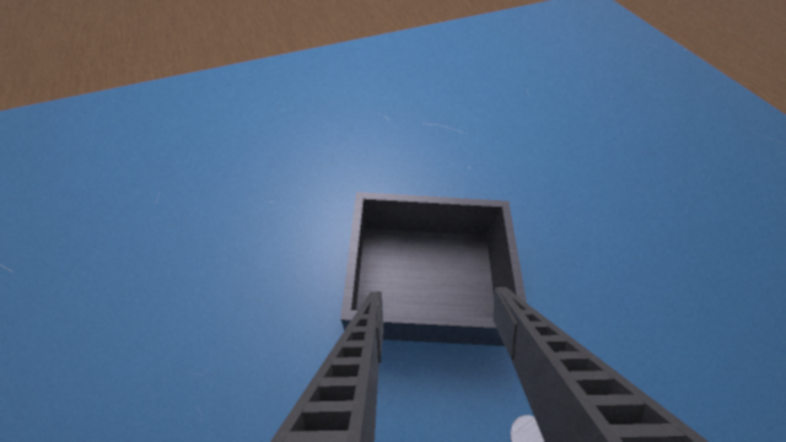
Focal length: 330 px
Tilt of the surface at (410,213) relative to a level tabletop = 90 deg
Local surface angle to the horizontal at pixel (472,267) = 0 deg
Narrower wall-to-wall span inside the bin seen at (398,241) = 7.4 cm
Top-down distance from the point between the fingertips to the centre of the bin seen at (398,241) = 4.5 cm
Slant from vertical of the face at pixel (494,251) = 1 deg
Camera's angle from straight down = 32 deg
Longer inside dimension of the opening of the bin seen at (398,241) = 9.2 cm
